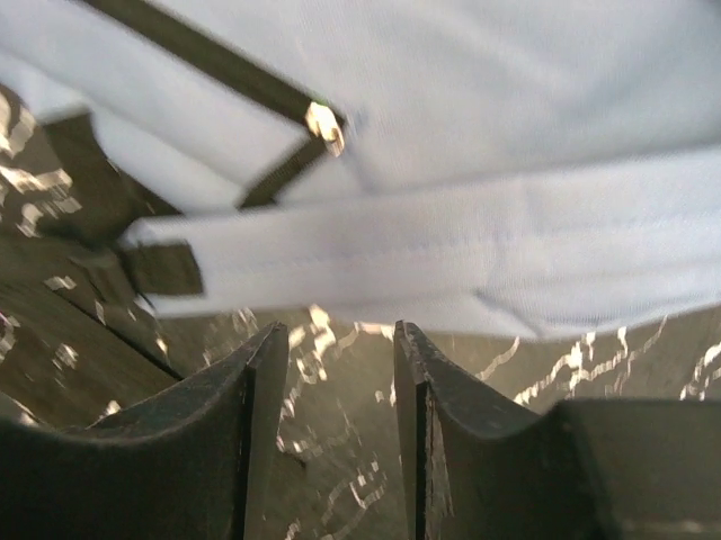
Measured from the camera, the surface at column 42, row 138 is 10.7 in away.
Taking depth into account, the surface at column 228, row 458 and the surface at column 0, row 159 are 11.2 in apart.
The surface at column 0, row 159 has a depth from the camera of 10.9 in.
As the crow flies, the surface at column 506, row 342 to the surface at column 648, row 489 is 9.8 in.
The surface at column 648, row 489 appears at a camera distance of 1.2 in.
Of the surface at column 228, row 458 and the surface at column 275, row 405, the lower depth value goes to the surface at column 228, row 458.
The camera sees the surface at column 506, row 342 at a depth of 10.6 in.
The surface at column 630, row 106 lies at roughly 7.5 in from the camera.
